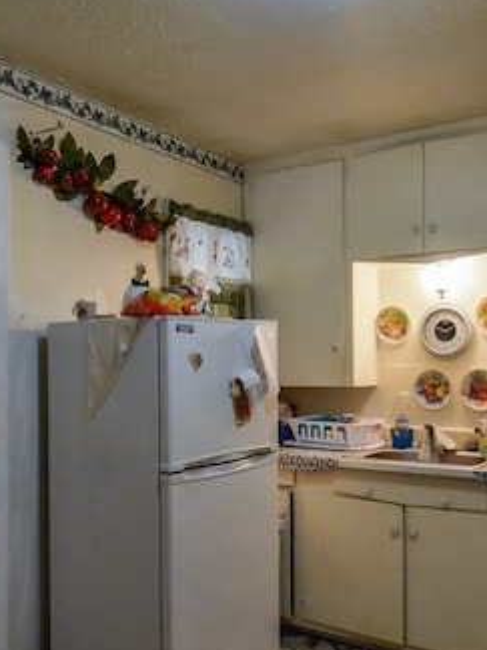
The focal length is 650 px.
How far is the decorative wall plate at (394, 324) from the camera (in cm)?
335.8
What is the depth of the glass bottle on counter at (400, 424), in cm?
312.5
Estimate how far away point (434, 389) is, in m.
3.230
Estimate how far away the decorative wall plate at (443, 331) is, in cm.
318.7
